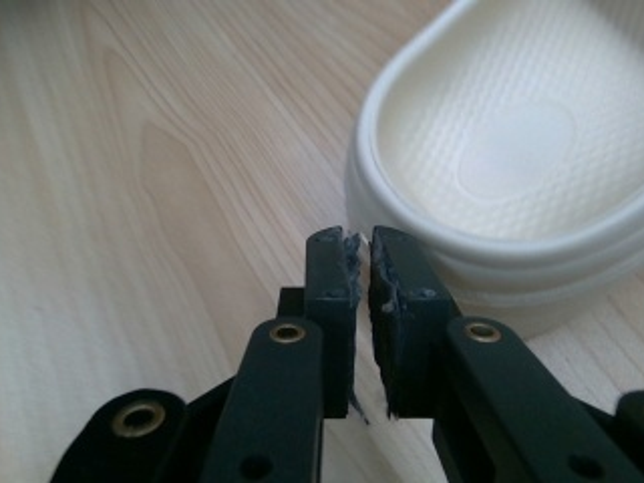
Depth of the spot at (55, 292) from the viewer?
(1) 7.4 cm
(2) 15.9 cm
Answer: 2
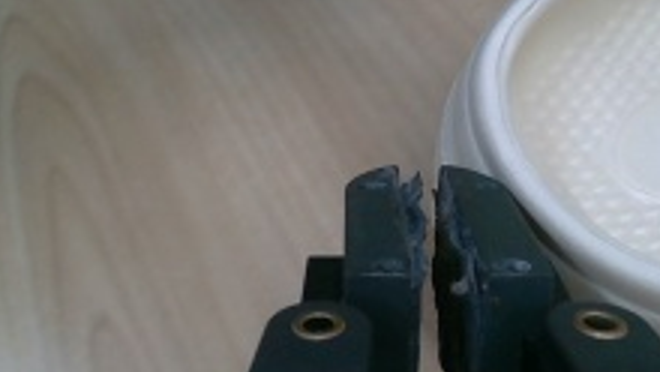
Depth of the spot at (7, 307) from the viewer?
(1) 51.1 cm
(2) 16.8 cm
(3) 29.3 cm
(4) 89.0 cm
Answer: 2
